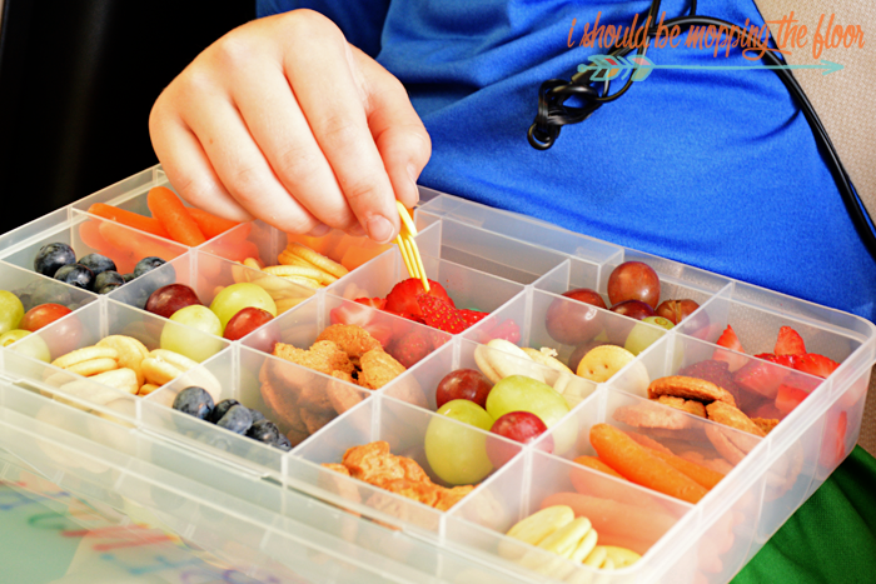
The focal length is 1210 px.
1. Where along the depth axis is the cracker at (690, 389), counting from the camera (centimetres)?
Its depth is about 42.1 centimetres.
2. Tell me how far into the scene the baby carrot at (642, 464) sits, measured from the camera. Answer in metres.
It's 0.383 metres away.
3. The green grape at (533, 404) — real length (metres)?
It's 0.032 metres long.
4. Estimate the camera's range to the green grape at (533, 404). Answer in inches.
Its depth is about 16.2 inches.
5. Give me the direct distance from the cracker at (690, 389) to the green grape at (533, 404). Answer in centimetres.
Around 5.7 centimetres, point to point.
